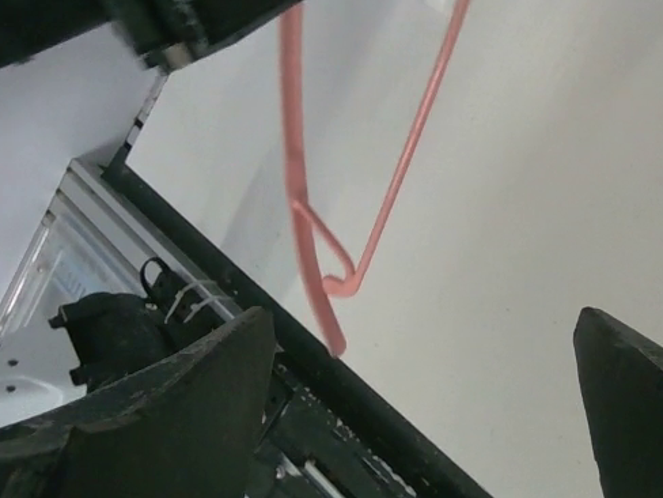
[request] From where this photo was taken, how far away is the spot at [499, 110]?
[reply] 17.6in
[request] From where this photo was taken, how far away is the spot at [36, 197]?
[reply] 29.4in
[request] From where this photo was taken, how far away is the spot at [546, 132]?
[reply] 16.7in
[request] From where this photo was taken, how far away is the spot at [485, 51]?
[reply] 18.0in
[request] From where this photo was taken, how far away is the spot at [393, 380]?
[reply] 18.8in
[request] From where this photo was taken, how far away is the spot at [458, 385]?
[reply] 17.6in
